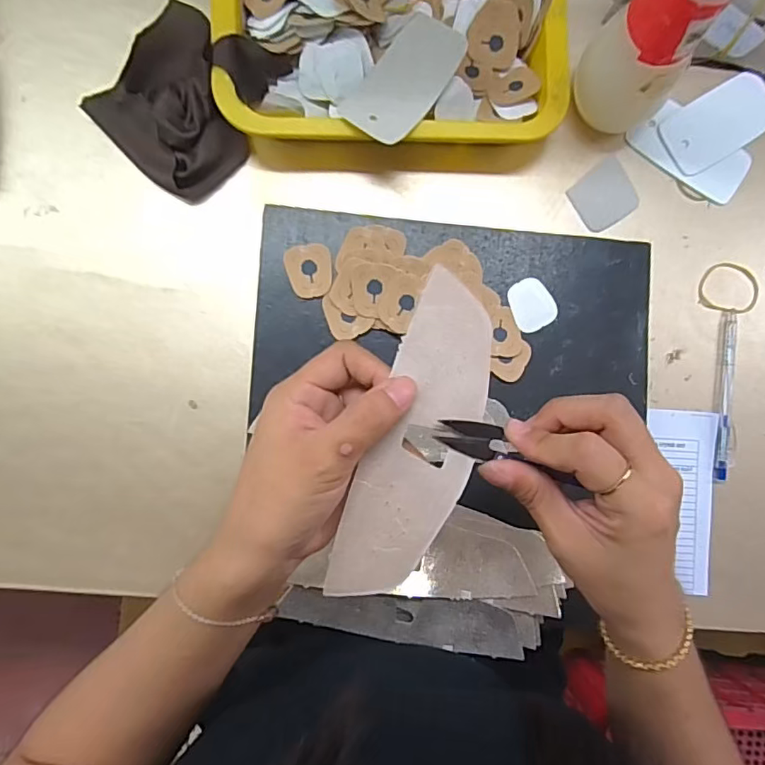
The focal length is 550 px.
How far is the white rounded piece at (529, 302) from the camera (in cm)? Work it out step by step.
Endpoints: (520, 280), (544, 328)
True size: about 4.1 cm
Size in the image = sqrt((544 - 520)^2 + (328 - 280)^2) = 54 px
Distance from the camera = focal length * true size / size in the image = 550 * 4.1 / 54 = 41.8 cm
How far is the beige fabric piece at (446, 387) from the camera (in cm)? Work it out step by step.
Endpoints: (449, 270), (336, 596)
True size: about 17.2 cm
Size in the image = sqrt((449 - 336)^2 + (596 - 270)^2) = 345 px
Distance from the camera = focal length * true size / size in the image = 550 * 17.2 / 345 = 27.4 cm
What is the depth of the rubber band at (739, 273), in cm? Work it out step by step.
Endpoints: (696, 288), (759, 288)
True size: about 5.3 cm
Size in the image = 759 - 696 = 63 px
Distance from the camera = focal length * true size / size in the image = 550 * 5.3 / 63 = 46.3 cm
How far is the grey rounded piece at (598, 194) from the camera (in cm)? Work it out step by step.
Endpoints: (576, 212), (629, 178)
True size: about 5.3 cm
Size in the image = sqrt((629 - 576)^2 + (212 - 178)^2) = 63 px
Distance from the camera = focal length * true size / size in the image = 550 * 5.3 / 63 = 46.3 cm
